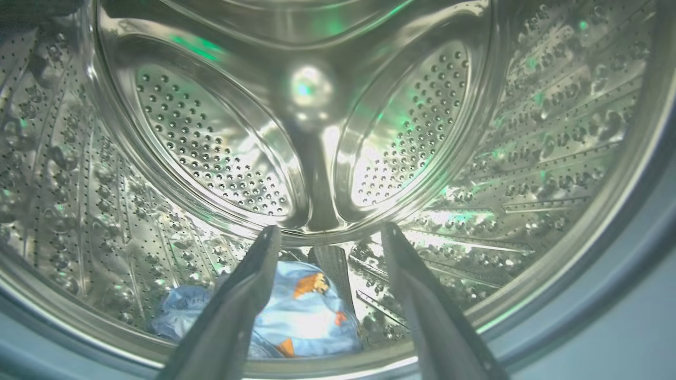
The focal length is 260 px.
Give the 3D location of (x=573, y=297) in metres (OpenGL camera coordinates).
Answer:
(0.128, -0.061, -0.136)

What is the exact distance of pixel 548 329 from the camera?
5.56 inches

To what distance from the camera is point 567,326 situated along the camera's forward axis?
13.3 centimetres

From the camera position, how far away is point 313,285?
0.271m

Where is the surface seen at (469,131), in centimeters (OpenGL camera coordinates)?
(17.0, 6.9, -33.4)

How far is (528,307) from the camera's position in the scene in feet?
0.514

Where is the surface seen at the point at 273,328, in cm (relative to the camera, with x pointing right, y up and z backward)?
(-5.5, -12.6, -22.8)

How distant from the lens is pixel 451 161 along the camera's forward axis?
1.150ft

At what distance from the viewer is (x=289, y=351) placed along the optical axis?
0.218 metres

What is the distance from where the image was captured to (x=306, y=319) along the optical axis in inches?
9.44

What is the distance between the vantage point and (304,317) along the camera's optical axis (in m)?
0.241

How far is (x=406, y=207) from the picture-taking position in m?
0.388
